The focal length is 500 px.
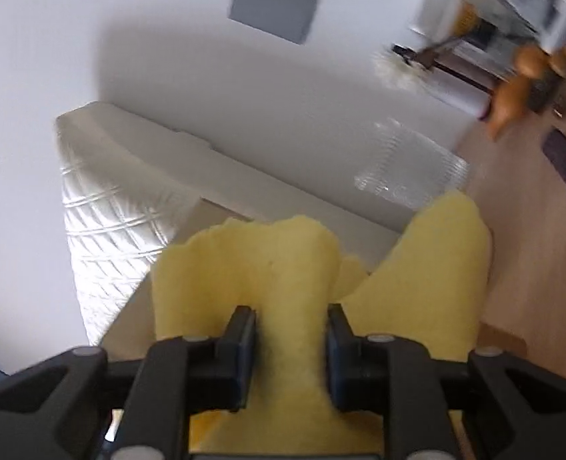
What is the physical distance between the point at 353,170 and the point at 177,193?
0.726ft

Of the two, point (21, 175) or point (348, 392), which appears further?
point (21, 175)

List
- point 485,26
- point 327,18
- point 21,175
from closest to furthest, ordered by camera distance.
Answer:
point 485,26 → point 327,18 → point 21,175

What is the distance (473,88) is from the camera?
1.401 feet

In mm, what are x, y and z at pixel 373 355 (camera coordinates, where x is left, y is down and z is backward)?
(-18, 25, -95)

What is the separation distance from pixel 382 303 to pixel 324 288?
0.023 metres

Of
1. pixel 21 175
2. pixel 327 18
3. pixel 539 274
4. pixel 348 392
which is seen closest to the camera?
pixel 348 392

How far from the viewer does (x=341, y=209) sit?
0.663 metres

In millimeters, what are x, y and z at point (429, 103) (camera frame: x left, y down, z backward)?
(-159, -137, -515)

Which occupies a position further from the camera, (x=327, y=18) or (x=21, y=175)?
(x=21, y=175)

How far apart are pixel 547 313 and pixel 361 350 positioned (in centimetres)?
16.5

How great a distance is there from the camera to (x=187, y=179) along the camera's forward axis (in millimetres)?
630

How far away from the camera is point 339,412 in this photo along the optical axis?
0.099 meters

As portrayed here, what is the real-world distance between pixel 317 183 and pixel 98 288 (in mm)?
393

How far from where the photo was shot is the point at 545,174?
11.06 inches

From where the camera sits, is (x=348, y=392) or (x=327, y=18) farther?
(x=327, y=18)

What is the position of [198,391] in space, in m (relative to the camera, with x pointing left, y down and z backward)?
(0.016, 0.031, -0.091)

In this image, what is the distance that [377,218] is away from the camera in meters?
0.664

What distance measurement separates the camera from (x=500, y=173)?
36.1 cm

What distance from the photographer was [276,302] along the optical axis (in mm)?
122

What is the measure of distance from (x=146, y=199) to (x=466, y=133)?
0.382m

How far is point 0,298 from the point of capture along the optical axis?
131.1cm

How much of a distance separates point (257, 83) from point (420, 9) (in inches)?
8.95
